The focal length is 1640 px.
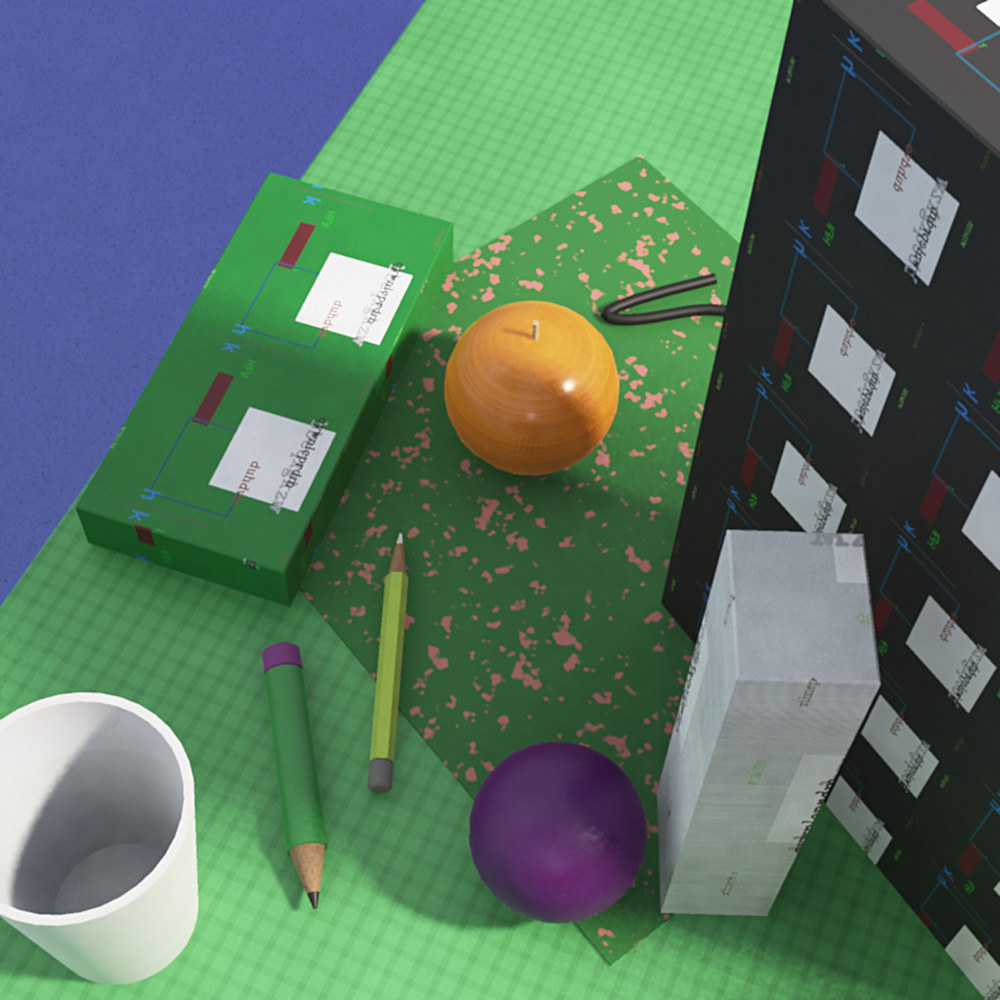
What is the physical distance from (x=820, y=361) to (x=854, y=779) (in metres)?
0.186

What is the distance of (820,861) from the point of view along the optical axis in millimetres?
619

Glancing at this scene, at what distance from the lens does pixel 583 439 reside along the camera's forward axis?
26.46 inches

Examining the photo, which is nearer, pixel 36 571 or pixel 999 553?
pixel 999 553

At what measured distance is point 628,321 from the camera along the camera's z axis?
75.1cm

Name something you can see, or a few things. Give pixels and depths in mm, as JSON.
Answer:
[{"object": "pencil", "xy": [388, 675], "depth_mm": 646}, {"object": "box", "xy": [764, 716], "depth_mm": 463}]

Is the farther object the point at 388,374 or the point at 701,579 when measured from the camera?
the point at 388,374

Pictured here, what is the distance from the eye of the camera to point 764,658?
1.467 feet

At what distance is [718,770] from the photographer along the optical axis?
1.625ft

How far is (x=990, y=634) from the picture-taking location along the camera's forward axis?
1.557 ft

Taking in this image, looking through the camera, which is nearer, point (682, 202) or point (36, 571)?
point (36, 571)

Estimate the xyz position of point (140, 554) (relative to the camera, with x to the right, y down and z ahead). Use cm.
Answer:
(-14.8, 2.2, 67.7)

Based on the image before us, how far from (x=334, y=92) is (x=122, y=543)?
1.598m

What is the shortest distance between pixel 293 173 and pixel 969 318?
1.758 m

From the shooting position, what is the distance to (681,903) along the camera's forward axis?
596 mm

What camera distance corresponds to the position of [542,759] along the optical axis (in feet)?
1.883

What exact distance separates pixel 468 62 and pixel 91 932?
1.659ft

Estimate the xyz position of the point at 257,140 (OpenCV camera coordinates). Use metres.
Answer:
(-0.313, -0.464, 2.120)
